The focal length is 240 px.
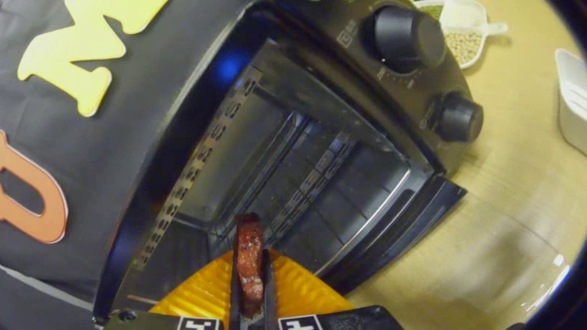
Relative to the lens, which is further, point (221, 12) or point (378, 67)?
point (221, 12)

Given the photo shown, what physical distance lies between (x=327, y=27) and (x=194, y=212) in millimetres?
322

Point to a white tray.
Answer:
(580, 107)

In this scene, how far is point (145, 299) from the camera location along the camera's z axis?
14.4cm

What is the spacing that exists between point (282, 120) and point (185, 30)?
0.29 meters

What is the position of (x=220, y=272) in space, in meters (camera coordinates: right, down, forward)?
(-0.035, 0.063, 0.106)

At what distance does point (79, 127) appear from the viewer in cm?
32.3

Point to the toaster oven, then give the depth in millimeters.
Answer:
(290, 155), 298 millimeters

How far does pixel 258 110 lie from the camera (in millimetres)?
323

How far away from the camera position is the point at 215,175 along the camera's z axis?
0.32m

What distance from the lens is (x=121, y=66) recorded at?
12.84 inches

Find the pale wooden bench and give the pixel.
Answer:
[513, 199]

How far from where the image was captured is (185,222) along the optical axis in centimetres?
30.6

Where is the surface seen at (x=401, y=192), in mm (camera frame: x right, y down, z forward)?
(82, 24, 165)

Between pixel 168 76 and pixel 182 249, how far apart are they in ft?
1.13

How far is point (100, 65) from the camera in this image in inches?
12.07

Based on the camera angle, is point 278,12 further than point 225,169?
No

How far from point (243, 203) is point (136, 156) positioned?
0.830 ft

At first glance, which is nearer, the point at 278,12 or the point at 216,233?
the point at 278,12

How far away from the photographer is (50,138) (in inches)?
11.61
